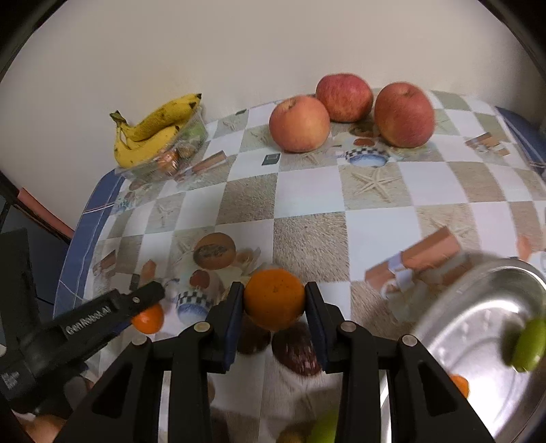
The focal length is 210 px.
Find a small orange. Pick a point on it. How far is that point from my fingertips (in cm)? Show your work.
Where the fingertips would meet: pixel (273, 292), depth ≈ 12.9 cm
Small orange: pixel (273, 299), depth ≈ 10.2 cm
Forward = object depth − fingertip depth = 10.2 − 12.9 = -2.7 cm
Right of the fingertips ≈ 0.0 cm
Down from the fingertips ≈ -0.4 cm
Distance = √(forward² + right² + down²) = √((-2.7)² + 0.0² + (-0.4)²) = 2.7 cm
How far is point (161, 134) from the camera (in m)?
0.26
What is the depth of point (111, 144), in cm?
39.7
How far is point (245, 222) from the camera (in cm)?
20.5
